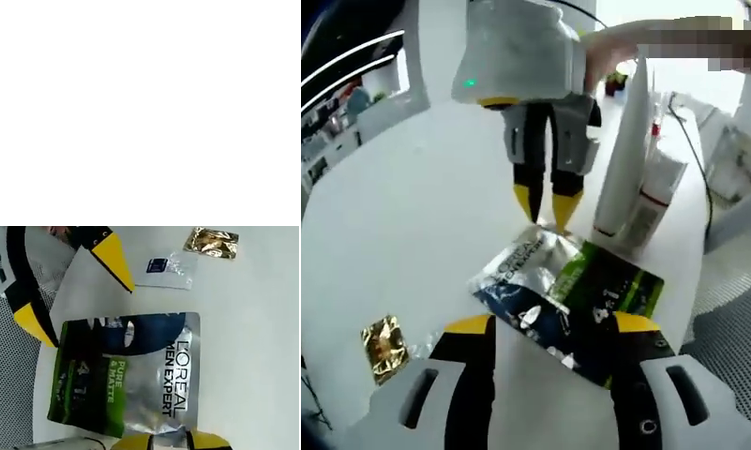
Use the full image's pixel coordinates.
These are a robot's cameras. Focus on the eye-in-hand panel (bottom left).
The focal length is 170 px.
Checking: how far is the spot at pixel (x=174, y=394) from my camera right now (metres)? 0.130 metres.
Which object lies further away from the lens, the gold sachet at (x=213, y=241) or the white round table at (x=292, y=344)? The gold sachet.
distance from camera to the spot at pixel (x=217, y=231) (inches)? 7.3 inches.
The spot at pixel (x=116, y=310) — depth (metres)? 0.175 metres.
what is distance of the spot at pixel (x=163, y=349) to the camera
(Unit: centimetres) 14.4 centimetres.
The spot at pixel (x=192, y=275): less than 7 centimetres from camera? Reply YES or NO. NO.
